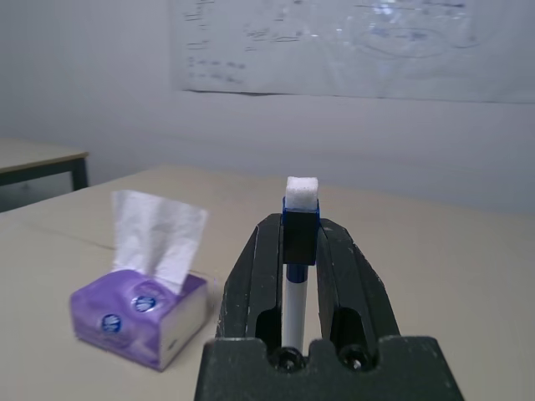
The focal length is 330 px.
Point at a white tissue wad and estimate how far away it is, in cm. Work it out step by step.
Location: (159, 230)
Endpoints: (115, 228), (195, 252)
Span in the image = √((195 - 115)² + (252 - 228)²) = 84 px
Real span ≈ 9.7 cm
Depth = focal length × real span / span in the image = 330 × 9.7 / 84 = 38.1 cm
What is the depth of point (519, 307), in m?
0.467
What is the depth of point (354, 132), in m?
1.223
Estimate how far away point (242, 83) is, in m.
1.309
